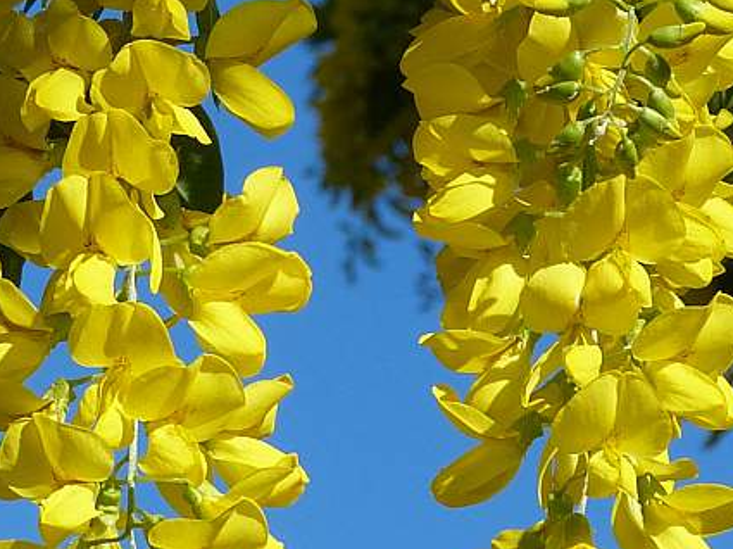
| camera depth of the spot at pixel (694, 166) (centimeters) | 48.6 |
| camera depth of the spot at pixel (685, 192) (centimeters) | 48.8 |
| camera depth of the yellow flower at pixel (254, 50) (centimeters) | 53.3 |
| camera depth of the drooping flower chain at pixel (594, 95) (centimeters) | 49.5 |
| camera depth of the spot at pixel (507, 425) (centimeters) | 50.1 |
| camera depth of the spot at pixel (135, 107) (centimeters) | 50.8 |
